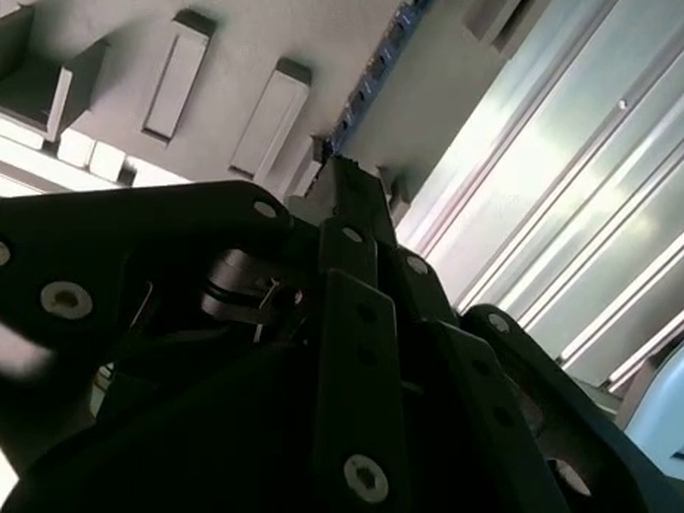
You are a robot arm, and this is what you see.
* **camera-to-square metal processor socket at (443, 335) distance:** Not visible
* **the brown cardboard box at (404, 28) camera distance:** No brown cardboard box in view
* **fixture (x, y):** (273, 121)
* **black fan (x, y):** Not visible
